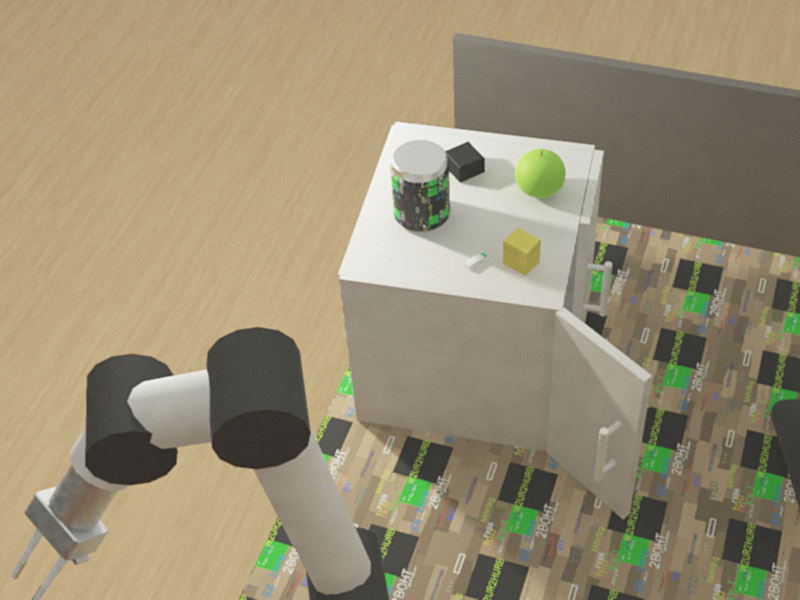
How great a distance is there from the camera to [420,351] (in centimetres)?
175.6

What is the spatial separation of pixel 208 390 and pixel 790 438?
988 millimetres

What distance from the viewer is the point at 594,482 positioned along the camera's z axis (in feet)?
5.86

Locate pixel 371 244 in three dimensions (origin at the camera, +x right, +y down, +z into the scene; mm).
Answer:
(-39, -76, 1720)

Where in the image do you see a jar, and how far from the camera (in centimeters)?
(420, 185), 166.2 centimeters

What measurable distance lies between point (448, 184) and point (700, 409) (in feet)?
1.79

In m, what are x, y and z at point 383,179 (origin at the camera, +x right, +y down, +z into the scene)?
(-0.024, -0.174, 1.807)

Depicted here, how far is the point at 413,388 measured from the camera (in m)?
1.82

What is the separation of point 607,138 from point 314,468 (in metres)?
1.16

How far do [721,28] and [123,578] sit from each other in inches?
96.20

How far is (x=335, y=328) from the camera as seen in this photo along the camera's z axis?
10.248 feet

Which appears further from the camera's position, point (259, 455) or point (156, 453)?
point (156, 453)

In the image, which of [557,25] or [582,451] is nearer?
[582,451]

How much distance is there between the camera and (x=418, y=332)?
1.73 metres

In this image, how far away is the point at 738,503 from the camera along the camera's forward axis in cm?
178.7

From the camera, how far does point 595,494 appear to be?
180.2cm

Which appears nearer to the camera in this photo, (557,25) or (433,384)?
(433,384)

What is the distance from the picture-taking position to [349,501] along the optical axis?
5.973 feet
